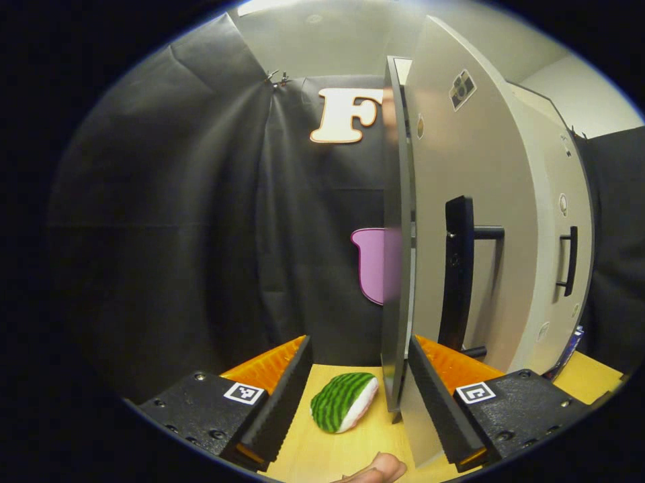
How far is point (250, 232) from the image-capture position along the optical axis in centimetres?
61.3

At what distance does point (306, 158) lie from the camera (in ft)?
2.229

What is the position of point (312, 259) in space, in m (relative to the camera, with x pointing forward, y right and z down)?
(0.702, -0.035, 0.066)

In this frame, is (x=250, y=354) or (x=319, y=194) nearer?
(x=250, y=354)

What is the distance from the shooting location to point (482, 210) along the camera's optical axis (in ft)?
0.417

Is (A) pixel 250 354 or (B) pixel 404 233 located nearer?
(B) pixel 404 233

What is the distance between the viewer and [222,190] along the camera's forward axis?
48.1 cm

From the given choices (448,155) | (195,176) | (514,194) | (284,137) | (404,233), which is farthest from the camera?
(284,137)

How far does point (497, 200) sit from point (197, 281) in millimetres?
493

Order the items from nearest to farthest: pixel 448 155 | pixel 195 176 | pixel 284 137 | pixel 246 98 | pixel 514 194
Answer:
pixel 514 194 < pixel 448 155 < pixel 195 176 < pixel 246 98 < pixel 284 137

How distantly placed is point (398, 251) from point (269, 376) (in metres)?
0.294

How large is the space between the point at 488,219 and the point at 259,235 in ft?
2.021

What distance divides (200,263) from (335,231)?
1.394 ft

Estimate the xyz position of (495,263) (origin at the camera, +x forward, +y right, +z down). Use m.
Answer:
(0.111, 0.117, 0.017)

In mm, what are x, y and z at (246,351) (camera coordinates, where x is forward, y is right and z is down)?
(508, -229, 346)

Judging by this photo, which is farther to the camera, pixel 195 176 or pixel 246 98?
pixel 246 98

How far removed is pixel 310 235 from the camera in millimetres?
699

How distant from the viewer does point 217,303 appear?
0.442m

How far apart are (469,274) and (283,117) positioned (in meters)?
0.836

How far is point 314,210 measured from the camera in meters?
0.692

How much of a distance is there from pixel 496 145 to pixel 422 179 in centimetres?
17.3

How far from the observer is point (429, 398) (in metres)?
0.065

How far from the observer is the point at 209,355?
0.370 meters
